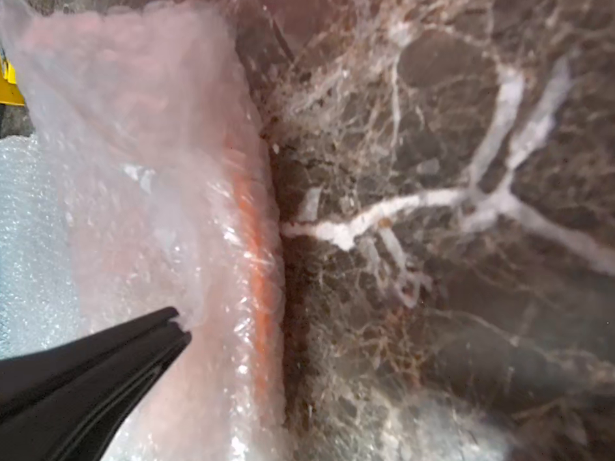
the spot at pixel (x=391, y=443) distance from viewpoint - 11 centimeters
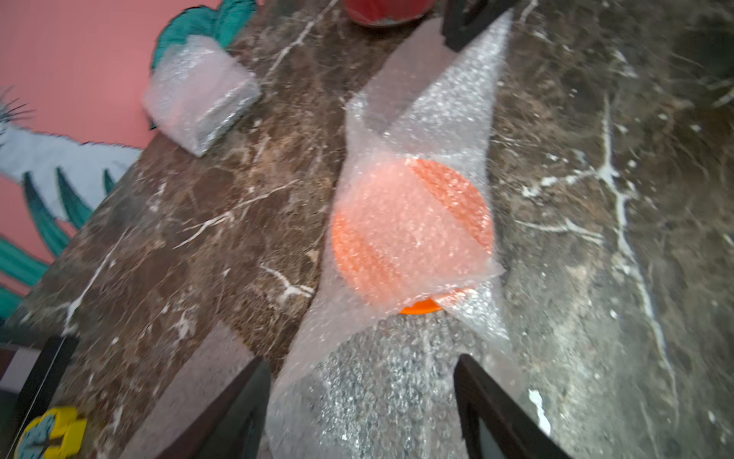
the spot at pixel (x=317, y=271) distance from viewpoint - 27 centimeters
